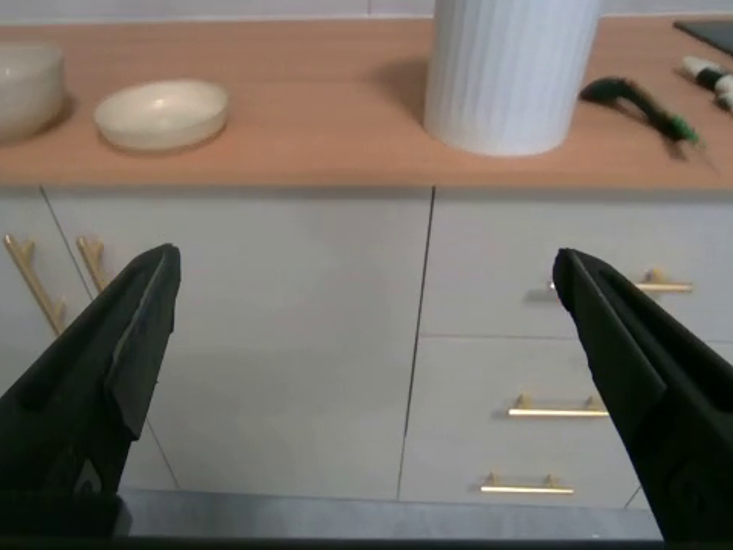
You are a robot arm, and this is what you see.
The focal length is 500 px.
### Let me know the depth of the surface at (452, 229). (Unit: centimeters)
50.1 cm

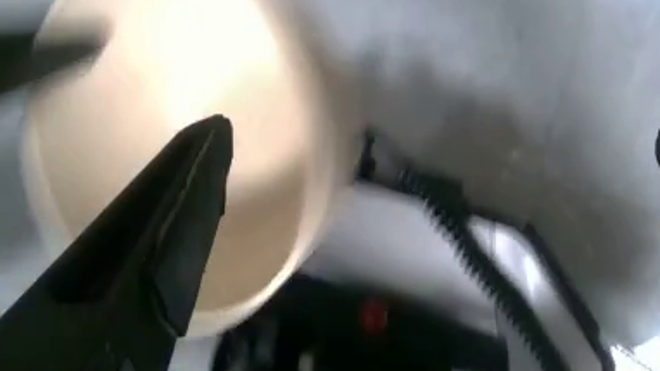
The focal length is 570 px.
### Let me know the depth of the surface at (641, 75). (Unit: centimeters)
62.0 cm

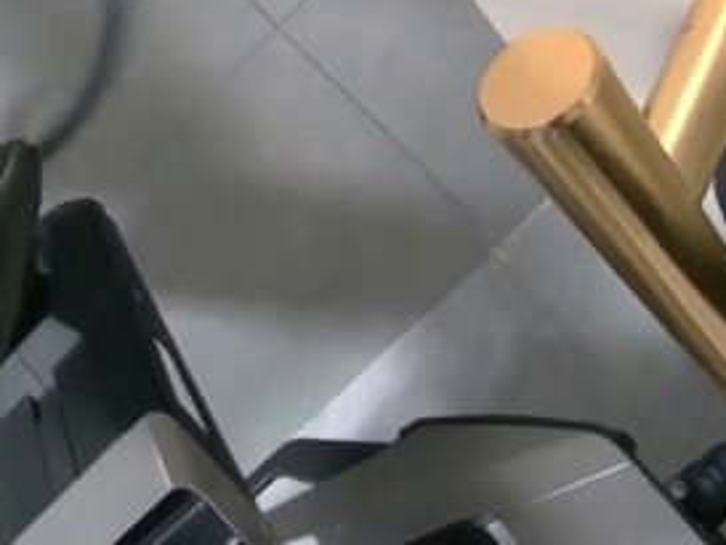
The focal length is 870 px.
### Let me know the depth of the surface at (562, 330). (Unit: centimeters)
89.4 cm

